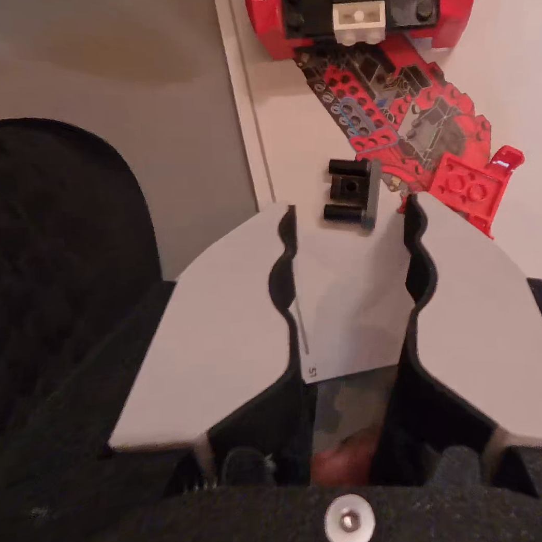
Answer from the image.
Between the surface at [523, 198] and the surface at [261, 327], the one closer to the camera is the surface at [261, 327].
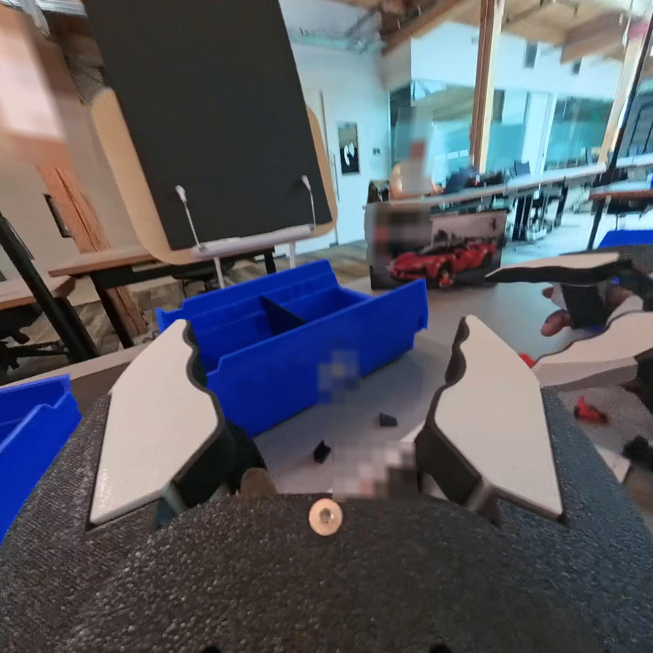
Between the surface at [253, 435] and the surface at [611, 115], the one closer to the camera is the surface at [253, 435].
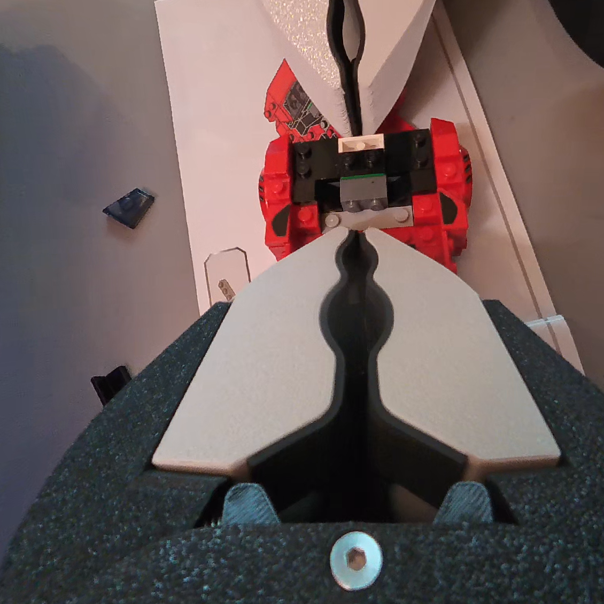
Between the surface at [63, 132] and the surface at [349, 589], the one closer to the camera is the surface at [349, 589].
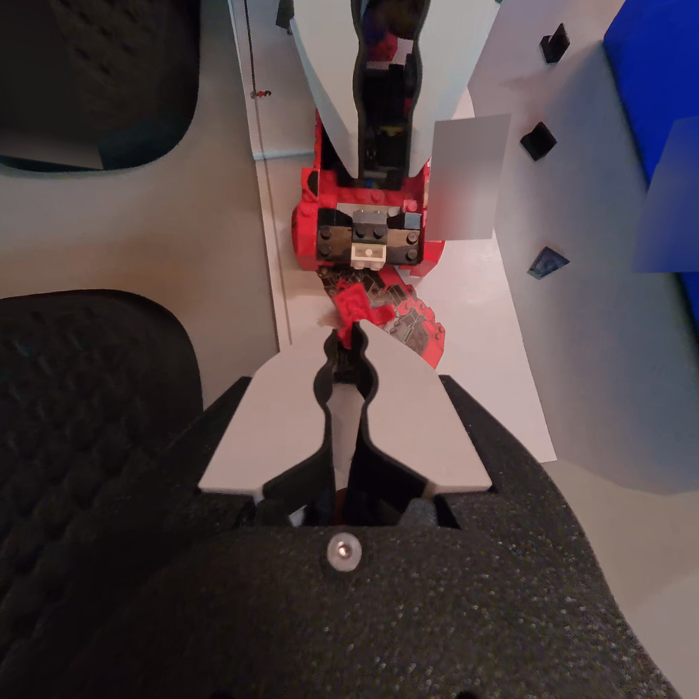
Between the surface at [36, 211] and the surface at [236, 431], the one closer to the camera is the surface at [236, 431].
